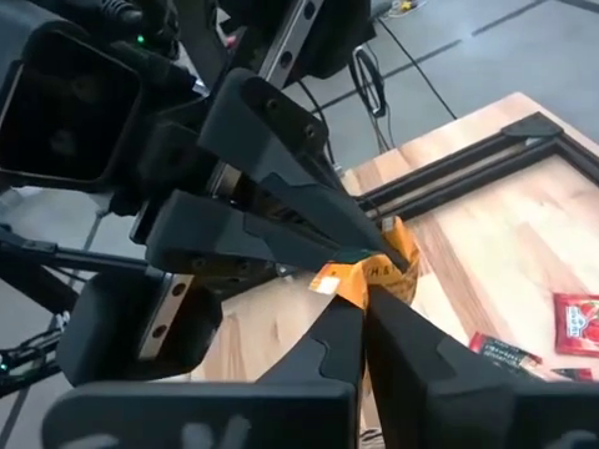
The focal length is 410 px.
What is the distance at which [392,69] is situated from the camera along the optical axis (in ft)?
9.385

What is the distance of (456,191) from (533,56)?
218.8 centimetres

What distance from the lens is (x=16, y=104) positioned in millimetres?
115

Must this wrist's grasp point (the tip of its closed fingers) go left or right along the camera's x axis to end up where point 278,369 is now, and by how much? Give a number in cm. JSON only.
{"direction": "left", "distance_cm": 2.0}

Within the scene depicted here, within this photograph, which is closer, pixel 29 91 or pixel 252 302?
pixel 29 91

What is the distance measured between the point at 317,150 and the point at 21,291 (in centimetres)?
57.4

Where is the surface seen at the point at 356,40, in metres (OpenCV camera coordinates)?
(0.025, -0.081, 0.176)

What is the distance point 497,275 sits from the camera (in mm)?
453

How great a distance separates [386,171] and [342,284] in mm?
599

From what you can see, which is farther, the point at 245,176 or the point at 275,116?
the point at 245,176

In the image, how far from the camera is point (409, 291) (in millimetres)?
125

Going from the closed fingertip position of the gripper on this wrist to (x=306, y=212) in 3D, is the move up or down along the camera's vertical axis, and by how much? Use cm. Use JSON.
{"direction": "up", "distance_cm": 2.3}

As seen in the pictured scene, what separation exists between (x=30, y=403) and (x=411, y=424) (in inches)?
97.05

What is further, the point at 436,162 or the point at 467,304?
the point at 436,162

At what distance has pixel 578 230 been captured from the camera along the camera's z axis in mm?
443

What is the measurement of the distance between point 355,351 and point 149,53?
5.09 inches

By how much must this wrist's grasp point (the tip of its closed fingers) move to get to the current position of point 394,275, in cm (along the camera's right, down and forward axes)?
(1.1, -0.4, 1.1)

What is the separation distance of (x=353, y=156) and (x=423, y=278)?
5.305 ft

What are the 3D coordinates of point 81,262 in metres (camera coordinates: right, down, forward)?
(-0.289, 0.051, 0.554)

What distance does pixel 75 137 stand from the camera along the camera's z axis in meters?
0.135

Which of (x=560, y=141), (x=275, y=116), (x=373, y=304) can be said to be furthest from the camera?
(x=560, y=141)

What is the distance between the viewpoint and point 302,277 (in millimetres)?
592

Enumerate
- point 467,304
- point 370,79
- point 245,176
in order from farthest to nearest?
point 370,79, point 467,304, point 245,176

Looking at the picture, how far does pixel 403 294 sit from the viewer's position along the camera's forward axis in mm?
123

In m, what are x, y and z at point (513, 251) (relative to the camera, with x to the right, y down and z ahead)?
(0.254, 0.032, 0.463)

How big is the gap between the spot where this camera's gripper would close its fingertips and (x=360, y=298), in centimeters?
1.5

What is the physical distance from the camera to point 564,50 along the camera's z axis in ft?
6.947
